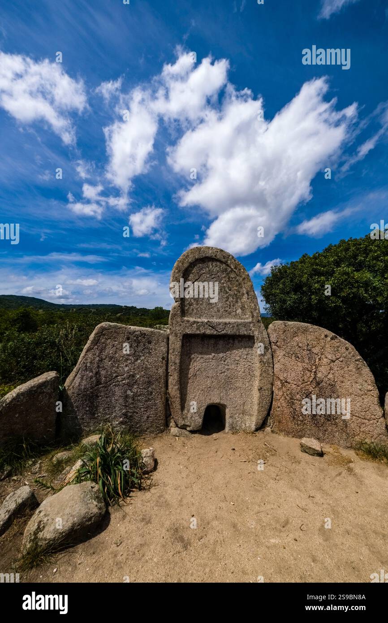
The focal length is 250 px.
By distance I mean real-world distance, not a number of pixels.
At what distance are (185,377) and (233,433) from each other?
5.24 feet

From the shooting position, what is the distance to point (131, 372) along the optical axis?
502 centimetres

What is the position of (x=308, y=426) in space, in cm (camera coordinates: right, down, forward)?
(232, 233, 504)

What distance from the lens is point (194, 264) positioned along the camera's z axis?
212 inches

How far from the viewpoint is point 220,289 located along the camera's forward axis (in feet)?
17.8

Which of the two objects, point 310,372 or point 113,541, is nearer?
point 113,541

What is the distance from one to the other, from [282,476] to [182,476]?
5.38ft

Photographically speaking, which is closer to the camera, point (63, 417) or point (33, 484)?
point (33, 484)

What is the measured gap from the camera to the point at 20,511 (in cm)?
322

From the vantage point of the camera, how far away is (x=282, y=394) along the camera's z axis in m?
5.29

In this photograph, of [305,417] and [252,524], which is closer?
[252,524]

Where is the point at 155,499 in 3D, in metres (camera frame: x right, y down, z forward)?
(-0.56, 2.70, 3.55)

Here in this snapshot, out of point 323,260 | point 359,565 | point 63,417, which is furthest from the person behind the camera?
point 323,260

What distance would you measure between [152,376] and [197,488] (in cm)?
211

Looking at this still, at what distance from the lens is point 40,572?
2596 millimetres

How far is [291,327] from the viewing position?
5297mm

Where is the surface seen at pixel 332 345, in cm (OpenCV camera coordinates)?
(279, 68, 498)

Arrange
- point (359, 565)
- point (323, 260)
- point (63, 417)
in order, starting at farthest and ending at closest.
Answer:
1. point (323, 260)
2. point (63, 417)
3. point (359, 565)

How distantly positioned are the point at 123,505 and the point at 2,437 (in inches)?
97.3

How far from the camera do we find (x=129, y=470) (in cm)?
380

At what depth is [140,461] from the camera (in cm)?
402

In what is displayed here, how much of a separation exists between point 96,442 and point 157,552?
77.9 inches

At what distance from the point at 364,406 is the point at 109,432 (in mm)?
4881
